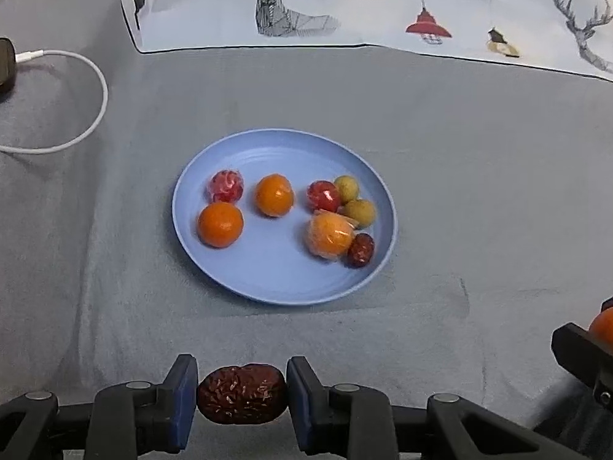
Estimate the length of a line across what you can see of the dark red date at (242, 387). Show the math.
Real size ~ 1.9 cm
Opposite edges: (242, 366), (242, 425)
Apparent size = 425 - 366 = 59 px
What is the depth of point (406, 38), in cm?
61.2
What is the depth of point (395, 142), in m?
0.486
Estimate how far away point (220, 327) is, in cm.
36.0
